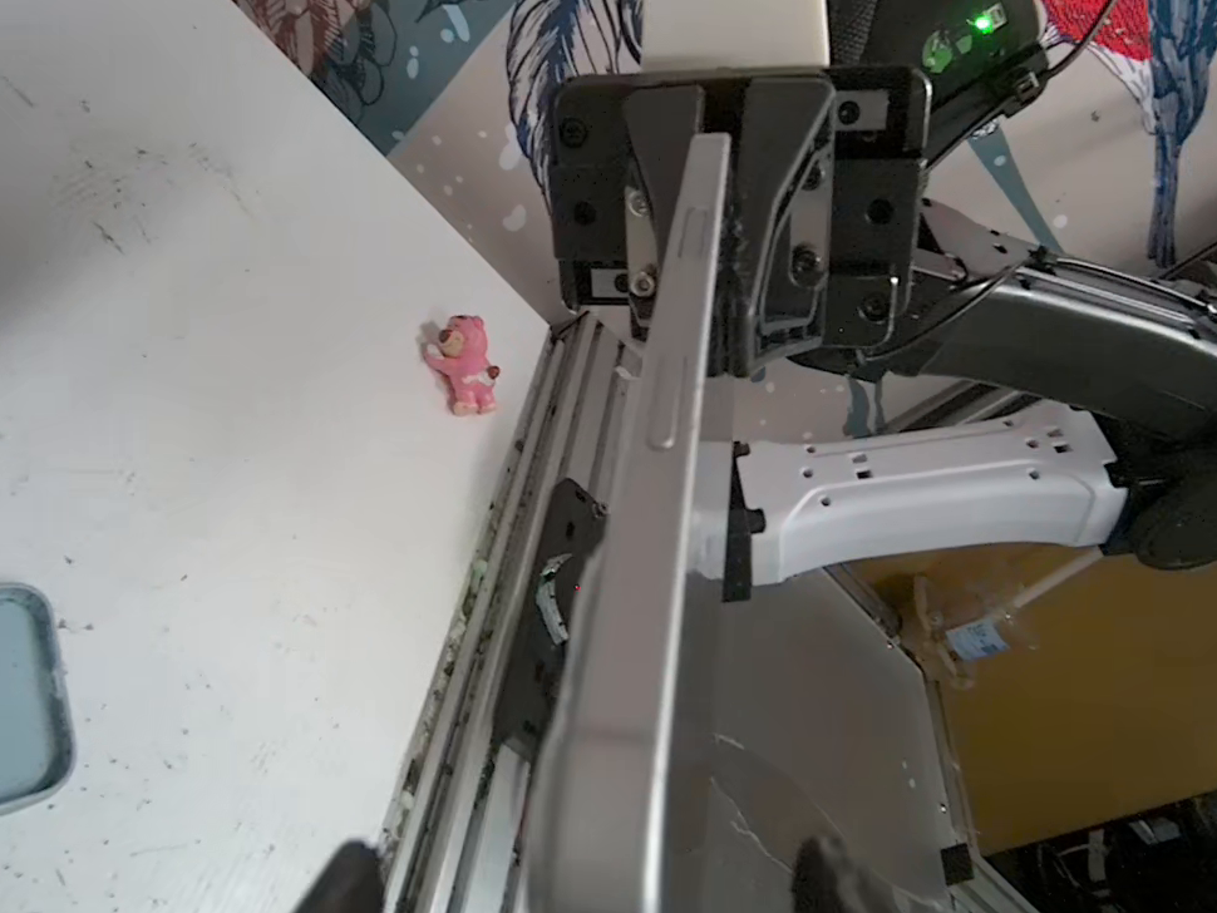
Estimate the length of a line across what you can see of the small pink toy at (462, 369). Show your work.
True size: about 6.0 cm
Edges: (449, 323), (476, 414)
Size in pixels = sqrt((476 - 449)^2 + (414 - 323)^2) = 95 px
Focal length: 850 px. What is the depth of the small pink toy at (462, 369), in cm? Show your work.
Depth = focal length * true size / size in pixels = 850 * 6.0 / 95 = 53.7 cm
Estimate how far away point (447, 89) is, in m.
0.69
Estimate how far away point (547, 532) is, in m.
0.57
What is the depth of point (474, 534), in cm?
52.6
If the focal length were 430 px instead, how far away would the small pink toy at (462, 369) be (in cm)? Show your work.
Depth = focal length * true size / size in pixels = 430 * 6.0 / 95 = 27.2 cm
